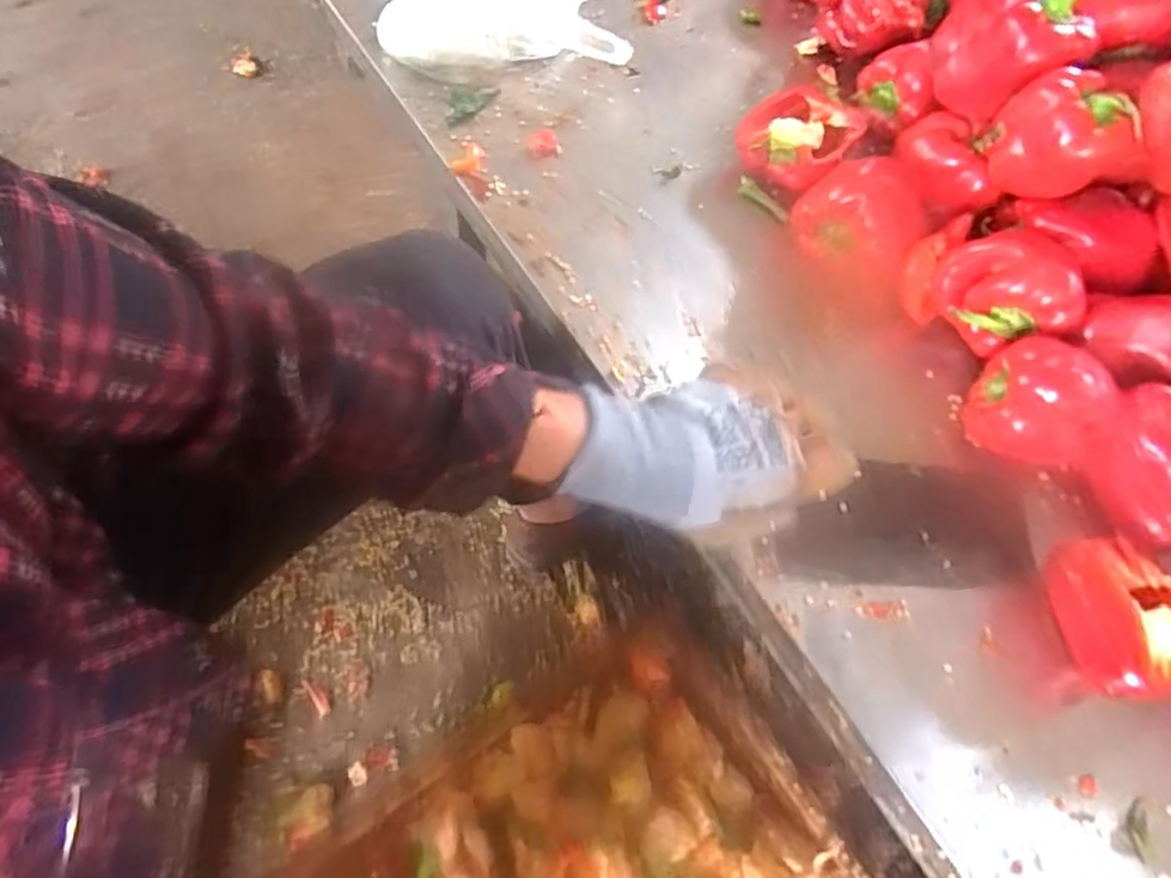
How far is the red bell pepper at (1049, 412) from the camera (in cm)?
50.4
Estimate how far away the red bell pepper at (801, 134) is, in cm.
64.0
